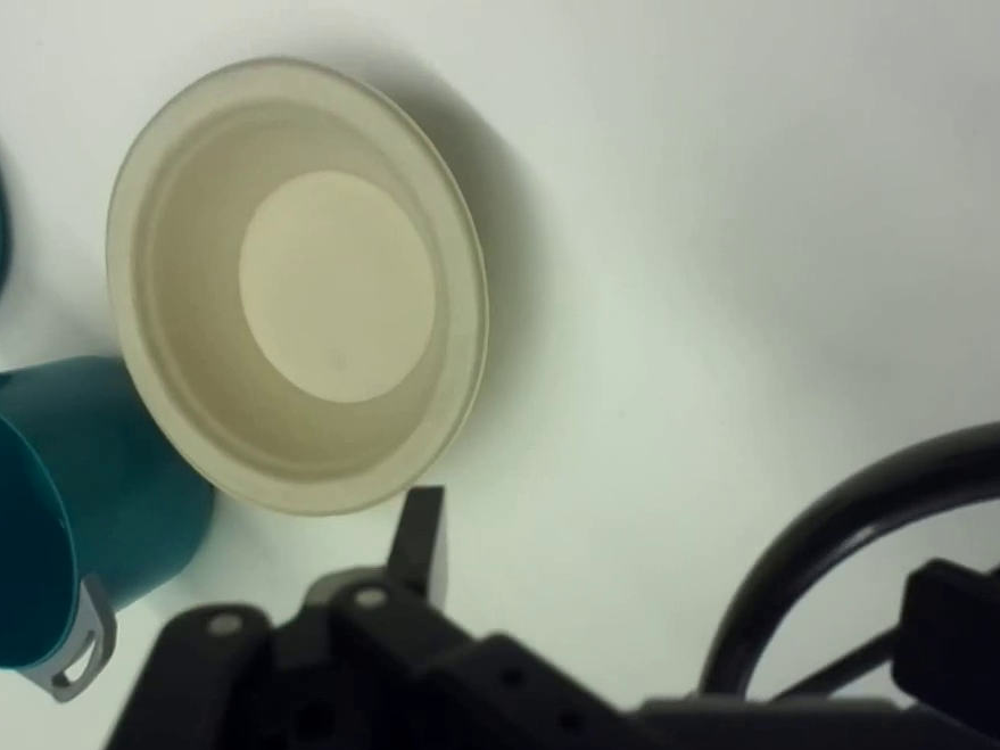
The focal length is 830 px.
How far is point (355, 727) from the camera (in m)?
0.117
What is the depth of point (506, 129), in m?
0.282
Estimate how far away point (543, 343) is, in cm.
29.5
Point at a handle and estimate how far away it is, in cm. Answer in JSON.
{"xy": [92, 633], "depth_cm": 30.8}
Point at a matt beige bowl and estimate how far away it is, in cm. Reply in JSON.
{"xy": [295, 260], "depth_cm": 32.3}
